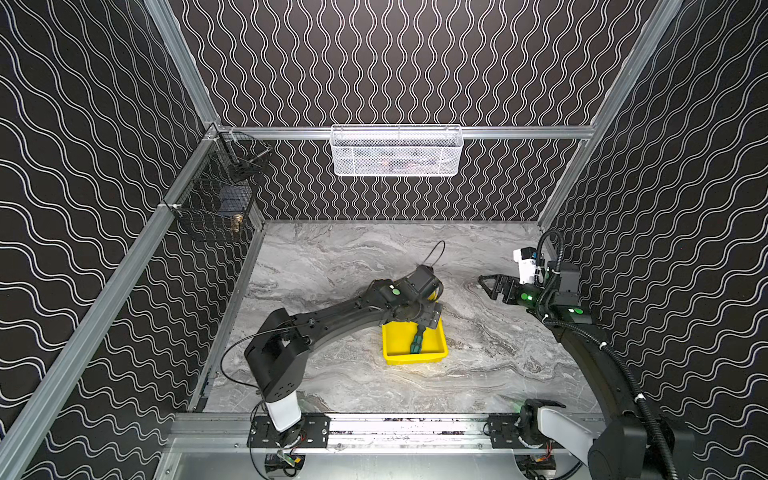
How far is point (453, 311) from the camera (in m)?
0.981
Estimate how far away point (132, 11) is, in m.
0.644
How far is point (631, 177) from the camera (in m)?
0.818
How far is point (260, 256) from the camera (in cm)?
111.7
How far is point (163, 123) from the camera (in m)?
0.737
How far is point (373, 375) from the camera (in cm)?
85.3
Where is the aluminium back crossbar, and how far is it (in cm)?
(223, 131), 92.8 cm
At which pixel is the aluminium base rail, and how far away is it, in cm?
(200, 433), 77.3 cm
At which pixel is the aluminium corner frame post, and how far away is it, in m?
(585, 149), 0.976 m
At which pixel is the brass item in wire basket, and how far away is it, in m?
(237, 218), 0.829 m
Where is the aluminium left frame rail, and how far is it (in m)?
(89, 321), 0.530 m
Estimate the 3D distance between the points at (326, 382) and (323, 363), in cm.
5.3
